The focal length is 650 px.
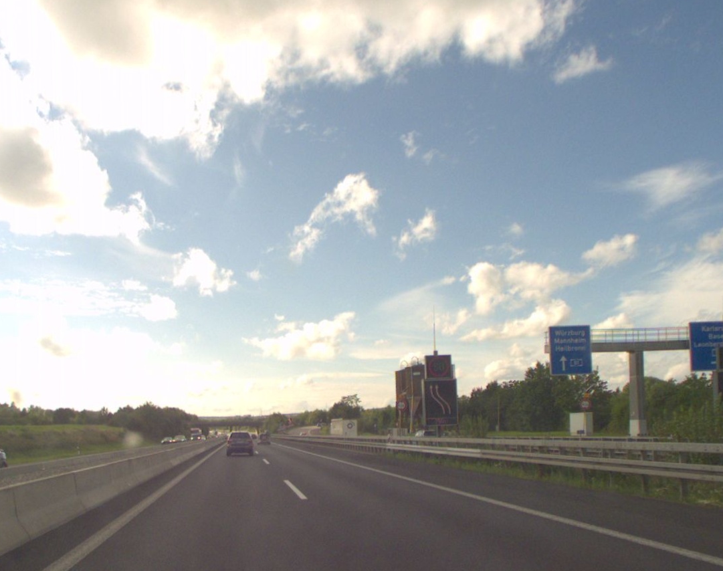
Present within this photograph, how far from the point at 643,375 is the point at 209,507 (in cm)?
4460

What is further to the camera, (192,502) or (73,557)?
(192,502)

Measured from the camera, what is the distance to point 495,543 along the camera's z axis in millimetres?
8725

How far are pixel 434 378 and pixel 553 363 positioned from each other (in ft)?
54.7

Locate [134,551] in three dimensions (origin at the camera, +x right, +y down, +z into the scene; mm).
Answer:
(-2941, 3338, 7603)

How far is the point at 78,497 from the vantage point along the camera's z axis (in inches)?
454

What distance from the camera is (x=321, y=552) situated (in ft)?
25.7

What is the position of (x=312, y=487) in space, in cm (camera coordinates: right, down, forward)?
(-135, 538, 1716)

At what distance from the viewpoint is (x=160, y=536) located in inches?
346

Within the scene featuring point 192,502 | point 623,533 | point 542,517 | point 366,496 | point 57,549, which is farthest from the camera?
point 366,496

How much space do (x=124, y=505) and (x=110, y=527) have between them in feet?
11.3

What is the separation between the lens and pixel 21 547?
7.61m

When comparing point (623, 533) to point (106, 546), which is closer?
point (106, 546)

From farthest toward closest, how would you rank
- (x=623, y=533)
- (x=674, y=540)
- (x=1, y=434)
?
(x=1, y=434) > (x=623, y=533) > (x=674, y=540)

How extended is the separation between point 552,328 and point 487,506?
127 feet

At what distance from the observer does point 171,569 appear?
21.6 ft

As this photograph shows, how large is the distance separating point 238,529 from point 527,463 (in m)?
14.5

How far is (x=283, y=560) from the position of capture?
23.5ft

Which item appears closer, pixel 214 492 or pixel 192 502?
pixel 192 502

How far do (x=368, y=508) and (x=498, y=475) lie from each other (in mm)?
10166

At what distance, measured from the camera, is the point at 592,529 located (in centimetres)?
992

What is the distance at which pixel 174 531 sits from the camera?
9.25 metres

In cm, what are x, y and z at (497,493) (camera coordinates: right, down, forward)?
(311, 479, 1536)
